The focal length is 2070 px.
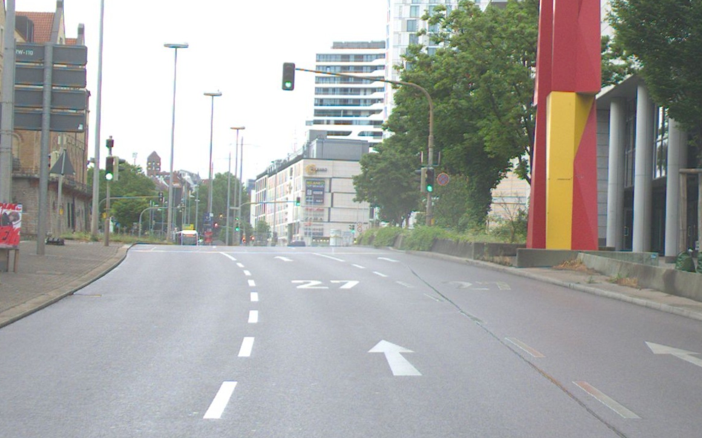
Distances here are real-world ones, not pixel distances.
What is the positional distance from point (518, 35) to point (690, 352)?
145 feet

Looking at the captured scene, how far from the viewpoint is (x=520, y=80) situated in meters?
63.7

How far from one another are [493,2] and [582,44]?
13755 mm

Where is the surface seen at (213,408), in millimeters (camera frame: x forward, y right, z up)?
(15466, -1023, -1399)

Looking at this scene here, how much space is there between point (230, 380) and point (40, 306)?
36.6ft

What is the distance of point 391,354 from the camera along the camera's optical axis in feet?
69.3

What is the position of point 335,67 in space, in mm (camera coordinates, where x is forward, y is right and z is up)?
(72148, -532, 5219)

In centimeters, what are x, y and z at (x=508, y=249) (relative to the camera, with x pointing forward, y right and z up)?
(5586, 423, -83)

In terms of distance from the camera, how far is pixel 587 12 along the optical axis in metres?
50.1

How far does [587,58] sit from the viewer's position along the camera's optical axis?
5010cm

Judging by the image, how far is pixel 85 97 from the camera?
51.7m

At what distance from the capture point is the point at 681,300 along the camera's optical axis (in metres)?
32.0

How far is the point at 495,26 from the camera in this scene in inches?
2513

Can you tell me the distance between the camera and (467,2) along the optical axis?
65.9m

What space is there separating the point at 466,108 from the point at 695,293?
1757 inches

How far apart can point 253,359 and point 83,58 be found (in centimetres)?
3226

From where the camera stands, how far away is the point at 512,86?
256 ft
